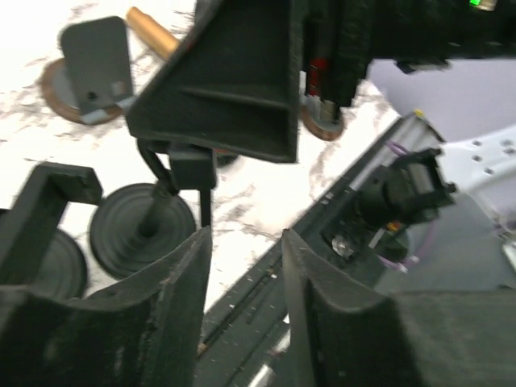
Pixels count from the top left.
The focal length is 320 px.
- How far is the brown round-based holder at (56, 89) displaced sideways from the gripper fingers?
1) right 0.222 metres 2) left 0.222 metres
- 2
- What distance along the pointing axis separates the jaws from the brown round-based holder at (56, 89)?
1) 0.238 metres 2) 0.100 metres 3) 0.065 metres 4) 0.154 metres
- 1
